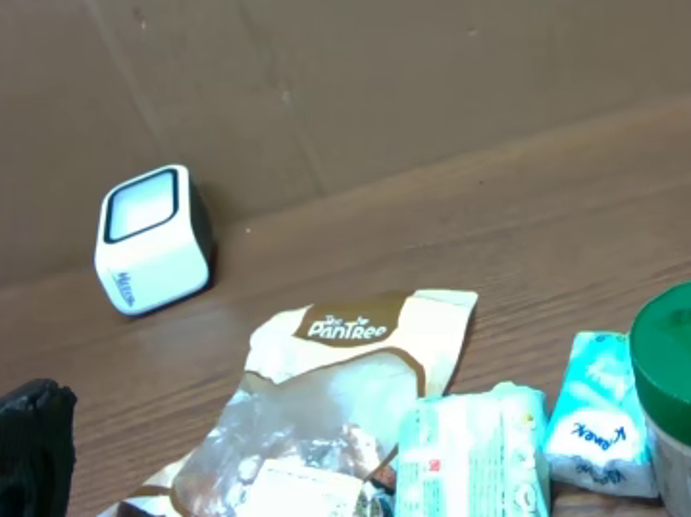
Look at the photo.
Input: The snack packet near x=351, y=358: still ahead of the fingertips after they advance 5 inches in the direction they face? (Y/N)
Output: Y
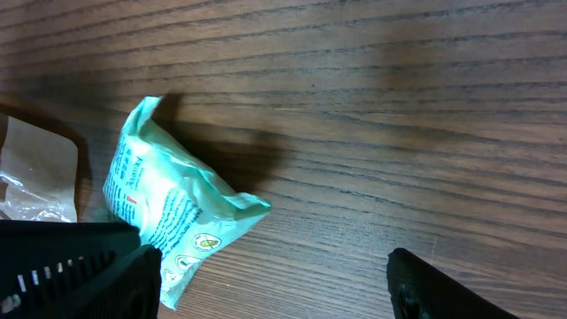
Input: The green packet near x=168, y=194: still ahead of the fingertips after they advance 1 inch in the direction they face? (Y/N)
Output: Y
